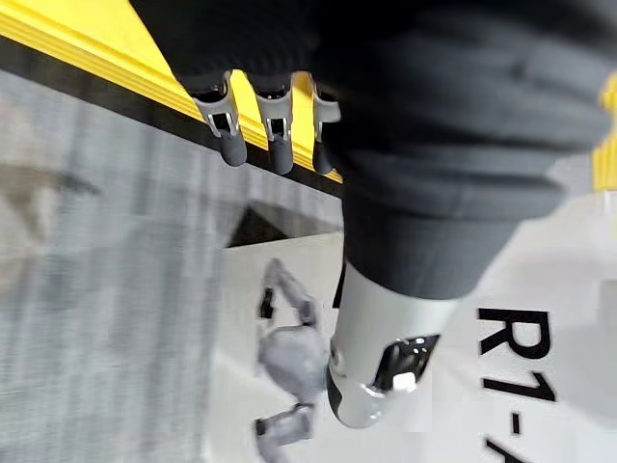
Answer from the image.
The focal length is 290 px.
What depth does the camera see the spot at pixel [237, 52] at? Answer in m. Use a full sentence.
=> From where the picture was taken, the spot at pixel [237, 52] is about 0.068 m away.
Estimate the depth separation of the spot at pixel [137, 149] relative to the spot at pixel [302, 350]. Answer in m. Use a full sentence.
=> Compared with the spot at pixel [302, 350], the spot at pixel [137, 149] is farther from the lens by 0.173 m.
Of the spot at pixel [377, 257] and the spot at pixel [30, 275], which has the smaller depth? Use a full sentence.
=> Looking at the spot at pixel [377, 257] and the spot at pixel [30, 275], the camera sits closer to the spot at pixel [377, 257].
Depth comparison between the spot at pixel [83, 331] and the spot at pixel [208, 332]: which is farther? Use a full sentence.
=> In terms of distance to the camera, between the spot at pixel [83, 331] and the spot at pixel [208, 332] the larger belongs to the spot at pixel [208, 332].
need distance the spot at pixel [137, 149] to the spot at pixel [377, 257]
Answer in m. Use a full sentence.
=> The straight-line distance between the spot at pixel [137, 149] and the spot at pixel [377, 257] is 0.635 m.
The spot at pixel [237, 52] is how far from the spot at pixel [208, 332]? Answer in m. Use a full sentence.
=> From the spot at pixel [208, 332] to the spot at pixel [237, 52] it is 0.583 m.
